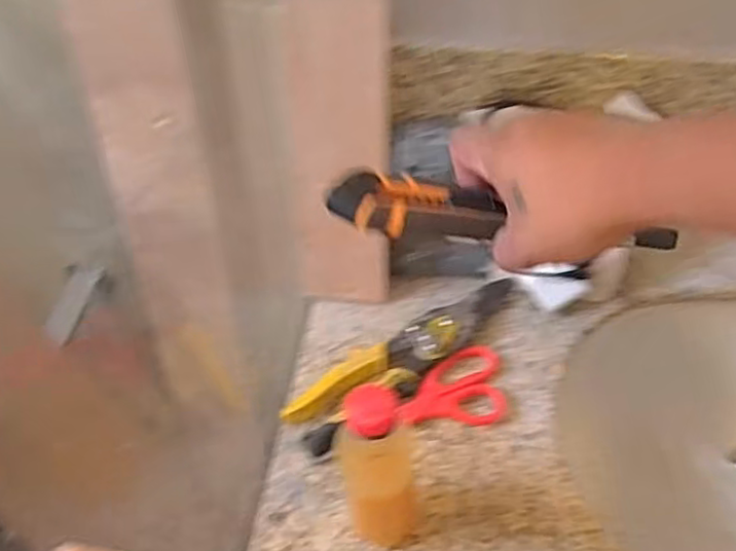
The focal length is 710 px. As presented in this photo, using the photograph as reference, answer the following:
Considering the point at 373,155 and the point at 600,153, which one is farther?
the point at 373,155

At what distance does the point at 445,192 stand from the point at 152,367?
459 millimetres

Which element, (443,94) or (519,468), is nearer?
(519,468)

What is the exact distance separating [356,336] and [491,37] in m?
0.30

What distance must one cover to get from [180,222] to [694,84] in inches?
19.84

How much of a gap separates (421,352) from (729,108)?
0.37 metres

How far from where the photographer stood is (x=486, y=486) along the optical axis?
55.8cm

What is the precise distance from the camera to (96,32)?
23.55 inches

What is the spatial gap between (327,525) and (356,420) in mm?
175

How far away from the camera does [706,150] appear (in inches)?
11.70

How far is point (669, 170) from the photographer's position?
1.017 ft

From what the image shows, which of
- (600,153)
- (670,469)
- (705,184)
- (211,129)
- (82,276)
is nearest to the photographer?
(705,184)

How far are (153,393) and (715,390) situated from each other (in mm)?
621

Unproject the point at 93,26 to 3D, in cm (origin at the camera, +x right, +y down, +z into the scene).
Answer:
(-23.0, -20.8, 59.6)

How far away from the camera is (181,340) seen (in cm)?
75.8

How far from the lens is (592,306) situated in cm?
66.1

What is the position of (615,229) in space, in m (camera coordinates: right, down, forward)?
(0.116, -0.022, 0.336)

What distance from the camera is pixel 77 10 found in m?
0.59

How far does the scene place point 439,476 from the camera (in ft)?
1.89

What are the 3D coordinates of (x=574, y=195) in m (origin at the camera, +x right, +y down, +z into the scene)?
(0.098, -0.038, 0.341)

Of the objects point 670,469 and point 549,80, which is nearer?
point 549,80

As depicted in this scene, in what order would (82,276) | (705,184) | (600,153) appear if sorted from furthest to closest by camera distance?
(82,276), (600,153), (705,184)

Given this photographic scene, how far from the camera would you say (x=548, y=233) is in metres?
0.36
